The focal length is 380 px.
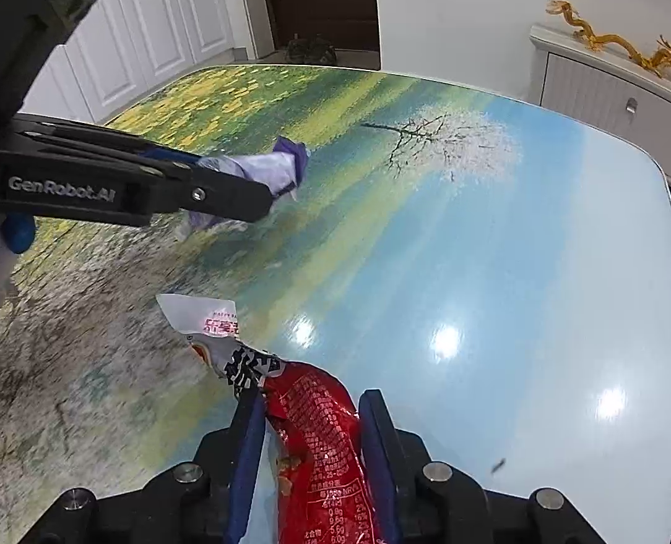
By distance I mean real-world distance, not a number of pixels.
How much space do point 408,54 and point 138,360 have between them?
5.081ft

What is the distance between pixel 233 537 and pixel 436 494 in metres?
0.042

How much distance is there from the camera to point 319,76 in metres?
0.370

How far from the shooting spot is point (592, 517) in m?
0.090

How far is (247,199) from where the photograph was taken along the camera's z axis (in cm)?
16.0

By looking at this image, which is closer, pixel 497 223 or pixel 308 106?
pixel 497 223

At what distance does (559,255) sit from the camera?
0.174 metres

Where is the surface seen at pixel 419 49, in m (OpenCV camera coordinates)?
(0.340, -0.883, 1.294)

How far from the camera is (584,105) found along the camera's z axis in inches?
33.75

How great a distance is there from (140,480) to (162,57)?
2166 mm

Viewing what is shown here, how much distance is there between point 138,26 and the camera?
56.87 inches

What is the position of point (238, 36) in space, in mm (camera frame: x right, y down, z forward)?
(-575, -1503, 2012)

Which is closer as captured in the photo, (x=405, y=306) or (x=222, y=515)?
(x=222, y=515)

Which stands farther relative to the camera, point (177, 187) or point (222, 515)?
point (177, 187)

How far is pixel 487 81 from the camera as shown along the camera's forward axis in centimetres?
124.1

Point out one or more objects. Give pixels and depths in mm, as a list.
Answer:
- red snack wrapper (324,450): 99 mm
- small dark scrap (498,467): 111 mm

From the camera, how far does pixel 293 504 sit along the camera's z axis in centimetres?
9.1

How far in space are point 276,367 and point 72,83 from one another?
1869 mm
